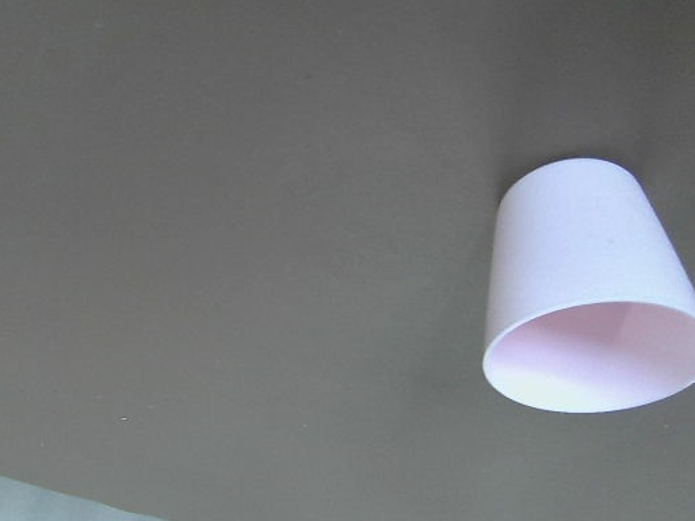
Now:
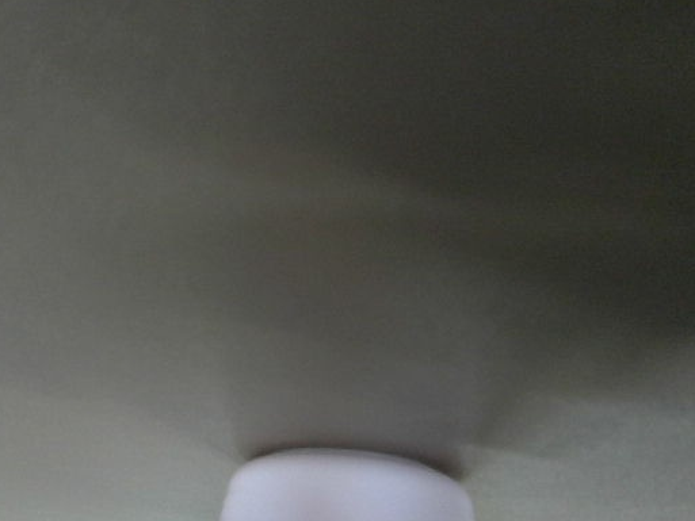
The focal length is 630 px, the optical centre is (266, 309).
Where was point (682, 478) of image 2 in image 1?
out of view
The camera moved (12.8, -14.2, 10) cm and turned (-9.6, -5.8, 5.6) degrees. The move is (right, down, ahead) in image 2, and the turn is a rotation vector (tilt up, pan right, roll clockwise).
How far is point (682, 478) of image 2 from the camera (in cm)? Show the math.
Match in image 1: out of view, so can't triangulate
Depth ≈ 12.5 cm
